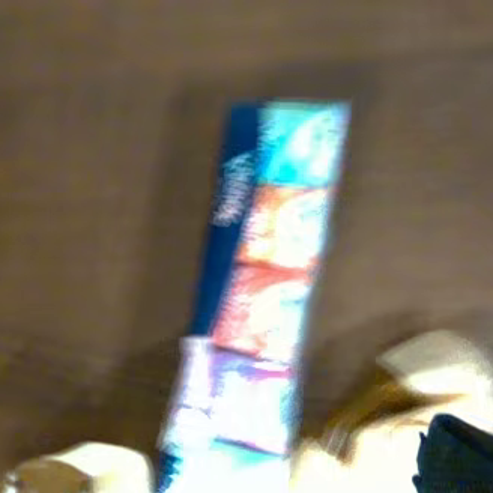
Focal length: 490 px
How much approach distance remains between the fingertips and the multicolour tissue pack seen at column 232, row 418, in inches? 5.9 inches.
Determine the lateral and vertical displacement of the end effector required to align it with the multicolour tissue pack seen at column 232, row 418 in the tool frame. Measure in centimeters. Right: 2.8 centimeters / down: 13.2 centimeters.
